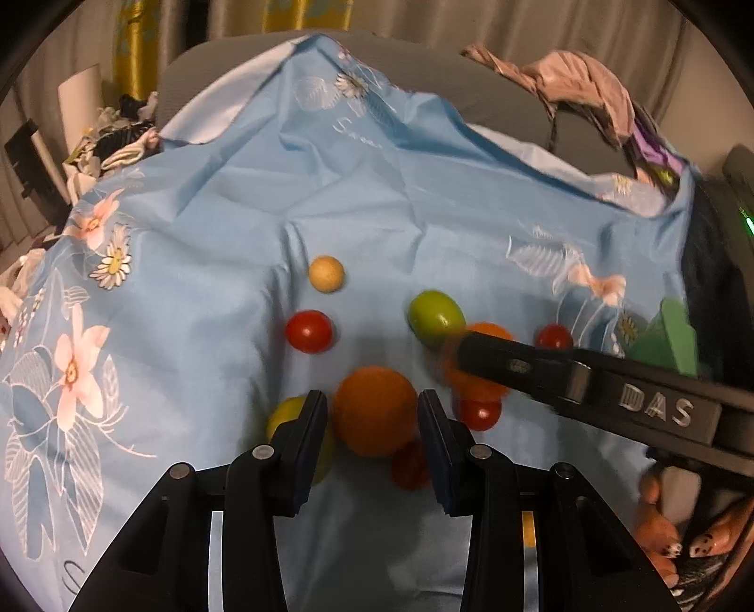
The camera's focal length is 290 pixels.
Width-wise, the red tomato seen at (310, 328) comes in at three centimetres.
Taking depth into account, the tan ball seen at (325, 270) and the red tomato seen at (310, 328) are five centimetres apart.
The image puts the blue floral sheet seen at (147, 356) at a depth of fifteen centimetres.
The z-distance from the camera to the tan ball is nineteen centimetres.
